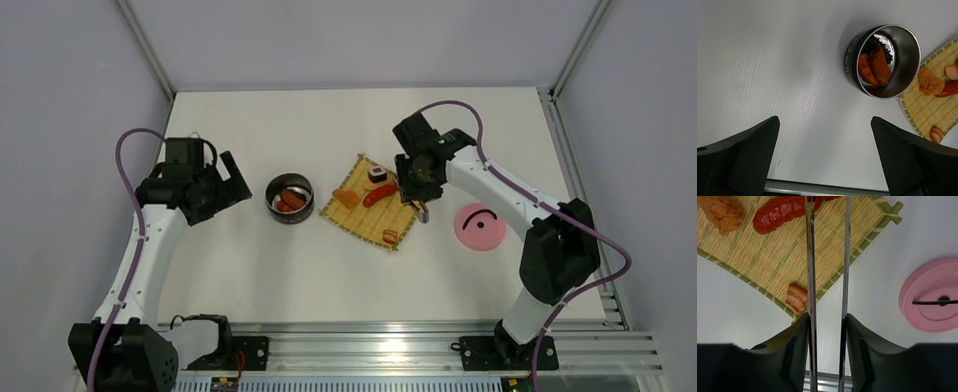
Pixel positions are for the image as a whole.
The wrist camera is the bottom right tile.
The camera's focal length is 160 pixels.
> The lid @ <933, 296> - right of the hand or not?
Yes
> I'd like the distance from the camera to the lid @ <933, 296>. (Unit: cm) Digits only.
24.0
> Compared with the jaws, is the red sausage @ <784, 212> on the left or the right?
left
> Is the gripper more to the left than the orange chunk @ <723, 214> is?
No
